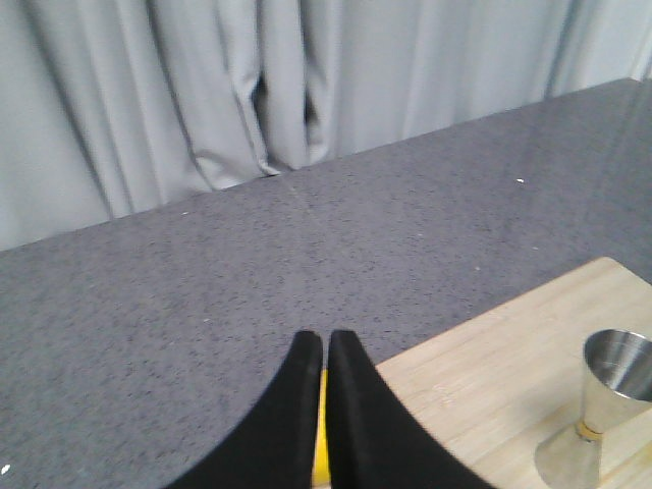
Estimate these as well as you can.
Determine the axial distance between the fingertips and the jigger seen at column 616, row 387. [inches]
~5.3 inches
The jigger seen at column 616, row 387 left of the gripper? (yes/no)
no
